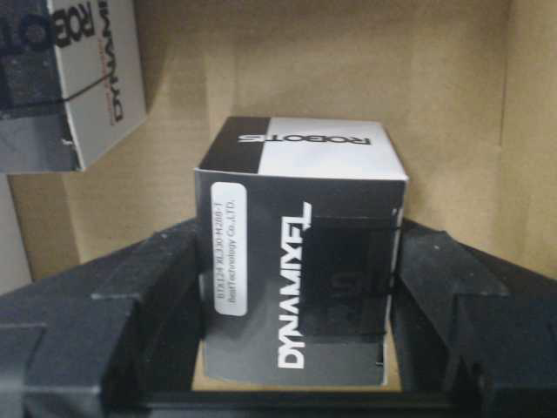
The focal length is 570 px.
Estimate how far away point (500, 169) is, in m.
0.175
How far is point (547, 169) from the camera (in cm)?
13.5
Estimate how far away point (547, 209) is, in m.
0.135
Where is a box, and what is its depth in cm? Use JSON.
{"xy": [300, 196], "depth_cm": 12.1}
